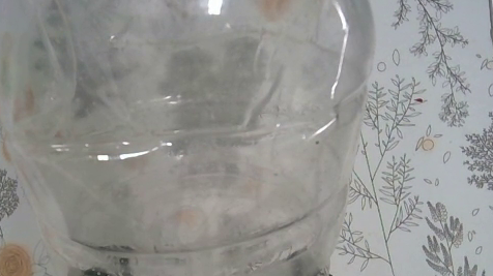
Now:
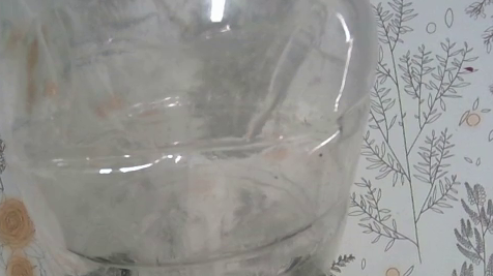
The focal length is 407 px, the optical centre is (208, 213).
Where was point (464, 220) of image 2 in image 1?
[430, 237]
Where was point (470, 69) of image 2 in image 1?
[420, 100]
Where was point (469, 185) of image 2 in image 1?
[431, 204]
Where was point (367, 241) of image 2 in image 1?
[343, 262]
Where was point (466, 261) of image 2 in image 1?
[437, 274]
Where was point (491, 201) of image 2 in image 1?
[453, 217]
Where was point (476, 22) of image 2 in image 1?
[420, 59]
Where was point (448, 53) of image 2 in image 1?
[399, 87]
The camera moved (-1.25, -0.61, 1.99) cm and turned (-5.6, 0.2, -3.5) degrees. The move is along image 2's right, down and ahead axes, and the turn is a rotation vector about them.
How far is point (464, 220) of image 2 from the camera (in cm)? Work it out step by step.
Same point in image 1: (430, 237)
Lens distortion: small
Without the rotation = (430, 237) rotated by (5.6, -0.2, 3.5) degrees = (427, 211)
Disparity in x = 427 − 464 = -37 px
Pixels from centre = 427 − 208 = 219 px
Depth = (focal length × move right − pixels from centre × move ahead) ÷ disparity = (407 × (-1.25) − 219 × 1.99) ÷ (-37) = (-508.75 − 435.81) ÷ (-37) = -944.56 ÷ (-37) = 25.5 cm
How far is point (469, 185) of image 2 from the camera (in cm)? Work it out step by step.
Same point in image 1: (431, 204)
Lens distortion: small
Without the rotation = (431, 204) rotated by (5.6, -0.2, 3.5) degrees = (432, 178)
Disparity in x = 432 − 469 = -37 px
Pixels from centre = 432 − 208 = 224 px
Depth = (focal length × move right − pixels from centre × move ahead) ÷ disparity = (407 × (-1.25) − 224 × 1.99) ÷ (-37) = (-508.75 − 445.76) ÷ (-37) = -954.51 ÷ (-37) = 25.8 cm
